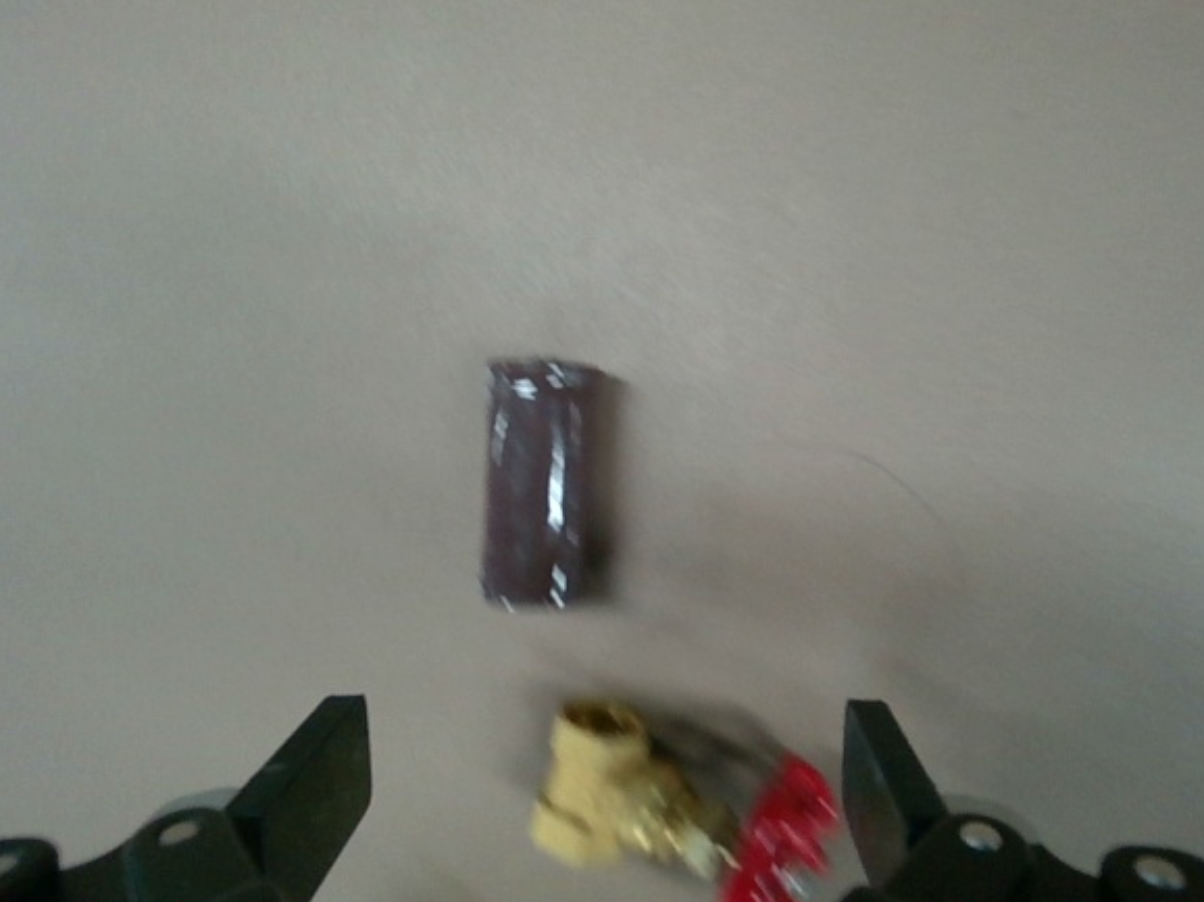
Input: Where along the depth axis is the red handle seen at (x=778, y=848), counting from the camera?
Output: 17.5 cm
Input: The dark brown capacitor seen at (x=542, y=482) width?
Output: 2.7 cm
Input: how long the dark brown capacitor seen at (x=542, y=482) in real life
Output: 6.3 cm
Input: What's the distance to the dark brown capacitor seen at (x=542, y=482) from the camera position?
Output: 20.5 cm
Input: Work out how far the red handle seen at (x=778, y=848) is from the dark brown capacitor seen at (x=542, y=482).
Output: 10.0 cm
